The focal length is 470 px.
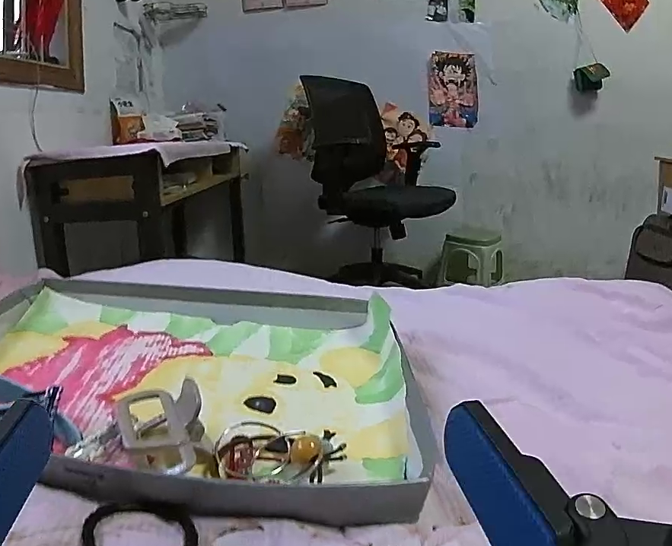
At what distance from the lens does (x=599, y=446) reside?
0.28 metres

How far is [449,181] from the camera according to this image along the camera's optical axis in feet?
7.29

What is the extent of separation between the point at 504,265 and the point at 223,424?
2.24m

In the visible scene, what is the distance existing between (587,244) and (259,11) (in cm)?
205.8

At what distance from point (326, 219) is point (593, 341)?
187.4 centimetres

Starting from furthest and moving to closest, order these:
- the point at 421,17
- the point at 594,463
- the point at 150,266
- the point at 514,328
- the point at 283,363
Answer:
the point at 421,17 > the point at 150,266 > the point at 514,328 > the point at 283,363 > the point at 594,463

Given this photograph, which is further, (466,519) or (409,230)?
(409,230)

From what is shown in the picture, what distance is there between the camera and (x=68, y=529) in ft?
0.58

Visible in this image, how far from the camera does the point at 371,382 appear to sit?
361mm

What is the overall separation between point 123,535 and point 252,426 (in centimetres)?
12.2

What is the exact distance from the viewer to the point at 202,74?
2065 millimetres

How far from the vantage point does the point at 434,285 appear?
7.293ft

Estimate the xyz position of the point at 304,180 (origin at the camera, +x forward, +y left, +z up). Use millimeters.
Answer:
(2215, 147, 442)

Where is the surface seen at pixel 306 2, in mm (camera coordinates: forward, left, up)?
(1986, 89, 1298)

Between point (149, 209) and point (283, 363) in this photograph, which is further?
point (149, 209)

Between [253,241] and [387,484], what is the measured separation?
213.1 centimetres

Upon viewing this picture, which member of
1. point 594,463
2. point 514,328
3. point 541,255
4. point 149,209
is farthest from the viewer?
point 541,255

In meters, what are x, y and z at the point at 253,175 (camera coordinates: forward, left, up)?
(2.205, 0.389, 0.474)

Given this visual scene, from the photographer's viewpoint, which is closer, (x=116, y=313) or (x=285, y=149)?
(x=116, y=313)

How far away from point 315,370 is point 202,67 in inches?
82.31

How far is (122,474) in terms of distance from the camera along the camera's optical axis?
202 millimetres

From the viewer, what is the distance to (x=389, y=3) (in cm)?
199.0

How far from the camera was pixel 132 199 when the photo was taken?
106.6 centimetres
